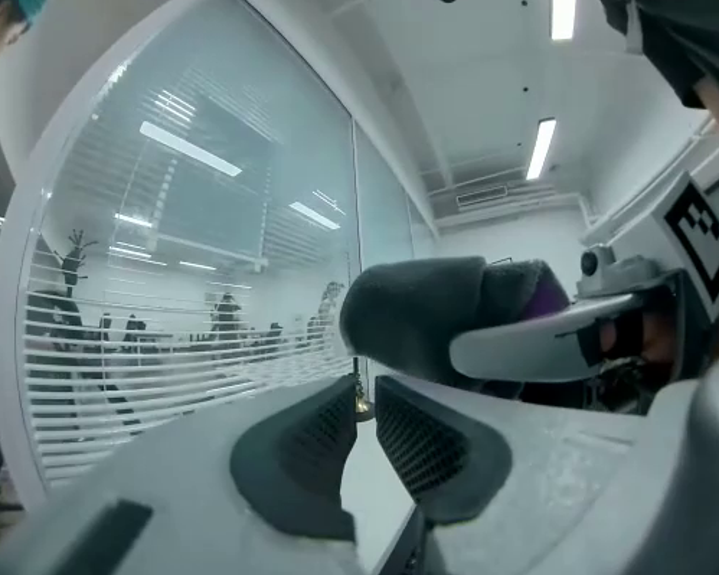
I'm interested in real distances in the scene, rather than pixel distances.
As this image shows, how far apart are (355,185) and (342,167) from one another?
0.429ft

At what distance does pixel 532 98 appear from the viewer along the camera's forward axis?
1.607 meters

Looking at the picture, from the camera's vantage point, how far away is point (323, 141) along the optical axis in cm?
92.0

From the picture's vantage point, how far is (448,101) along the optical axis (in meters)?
1.871

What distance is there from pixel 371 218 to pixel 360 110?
900 millimetres

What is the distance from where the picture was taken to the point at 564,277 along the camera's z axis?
9.160 feet

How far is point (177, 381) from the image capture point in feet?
1.185

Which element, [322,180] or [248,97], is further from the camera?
[322,180]

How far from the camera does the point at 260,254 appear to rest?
59.6cm

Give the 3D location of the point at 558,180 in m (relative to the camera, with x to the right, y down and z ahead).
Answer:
(3.433, -1.782, 2.690)

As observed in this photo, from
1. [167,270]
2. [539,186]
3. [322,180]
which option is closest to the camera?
[167,270]

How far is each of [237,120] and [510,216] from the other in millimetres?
4325

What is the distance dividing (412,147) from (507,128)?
53.58 inches

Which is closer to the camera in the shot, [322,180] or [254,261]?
[254,261]

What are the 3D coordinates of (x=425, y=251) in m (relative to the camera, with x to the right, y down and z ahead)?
(0.813, -0.438, 2.572)

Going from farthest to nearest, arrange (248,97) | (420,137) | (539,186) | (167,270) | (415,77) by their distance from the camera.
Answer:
(539,186), (420,137), (415,77), (248,97), (167,270)

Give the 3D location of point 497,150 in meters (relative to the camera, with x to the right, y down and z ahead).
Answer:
(2.066, -2.014, 2.548)

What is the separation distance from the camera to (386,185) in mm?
1632

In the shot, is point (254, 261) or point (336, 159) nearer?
point (254, 261)

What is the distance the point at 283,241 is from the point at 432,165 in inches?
128.38

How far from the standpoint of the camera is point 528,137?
2.207 metres

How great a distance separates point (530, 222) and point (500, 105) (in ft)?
7.198

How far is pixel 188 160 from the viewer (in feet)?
1.321
